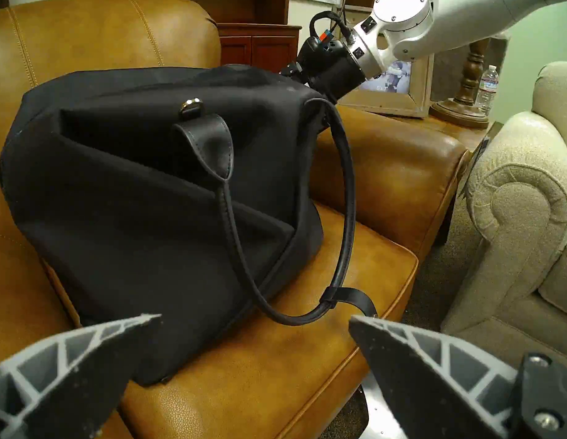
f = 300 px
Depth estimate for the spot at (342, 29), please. 0.402 m.
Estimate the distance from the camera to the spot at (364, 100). 0.926 m.
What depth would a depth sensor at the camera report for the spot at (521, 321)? 0.726 m.
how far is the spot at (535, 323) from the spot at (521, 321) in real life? 0.036 m.
